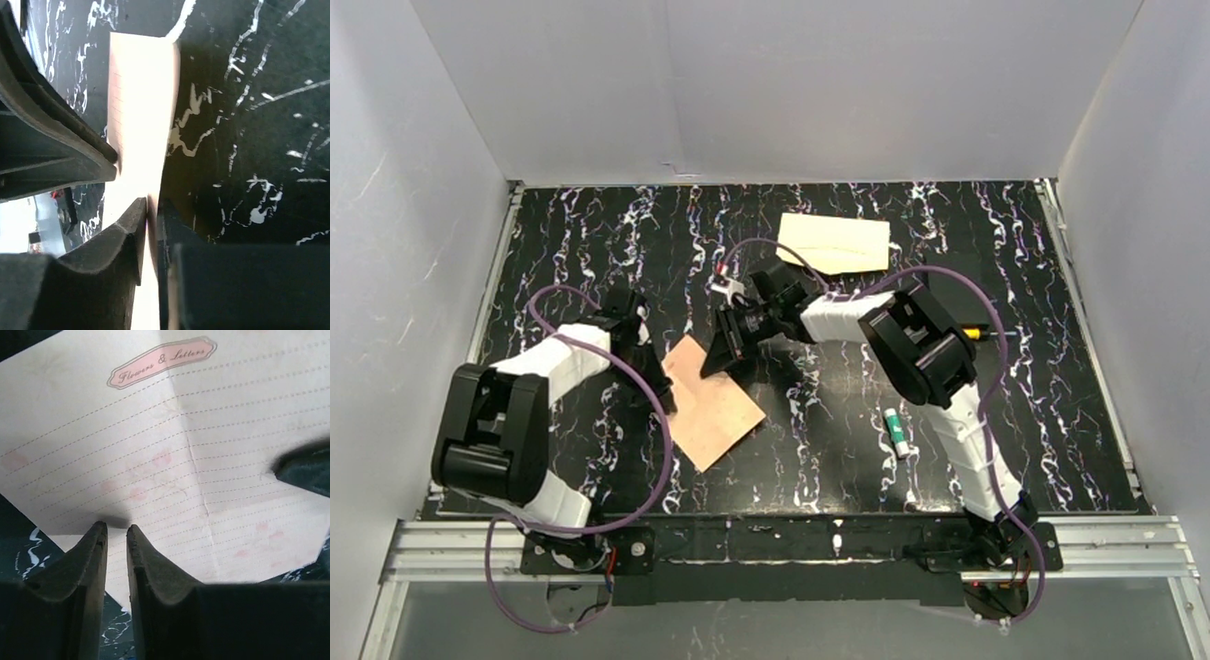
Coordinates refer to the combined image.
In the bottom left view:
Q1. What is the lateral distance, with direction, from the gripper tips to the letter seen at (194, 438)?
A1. right: 3.2cm

